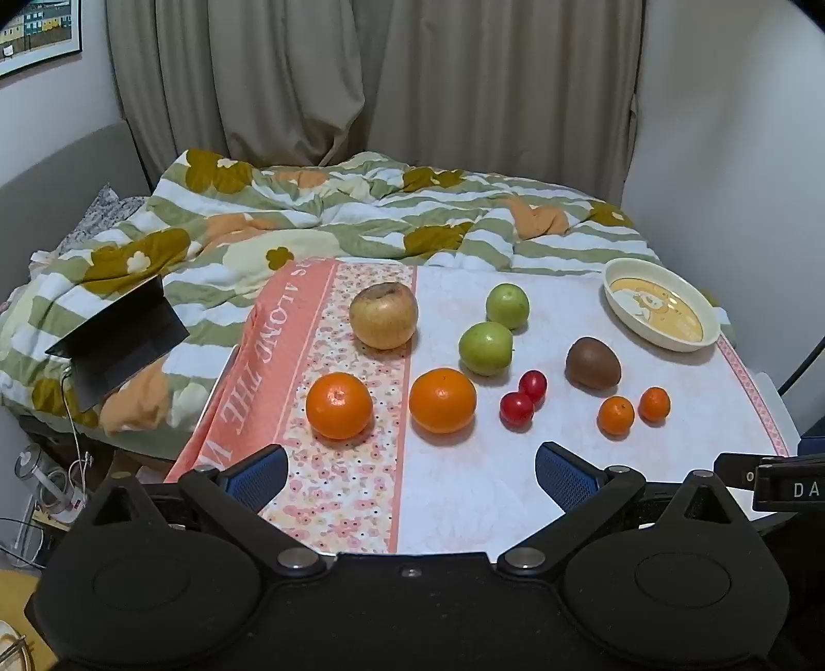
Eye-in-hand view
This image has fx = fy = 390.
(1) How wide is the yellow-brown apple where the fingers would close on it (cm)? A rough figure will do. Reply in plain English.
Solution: Probably around 7 centimetres.
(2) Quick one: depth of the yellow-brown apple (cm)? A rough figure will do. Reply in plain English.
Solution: The yellow-brown apple sits about 37 centimetres away.
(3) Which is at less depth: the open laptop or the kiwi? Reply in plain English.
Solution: the kiwi
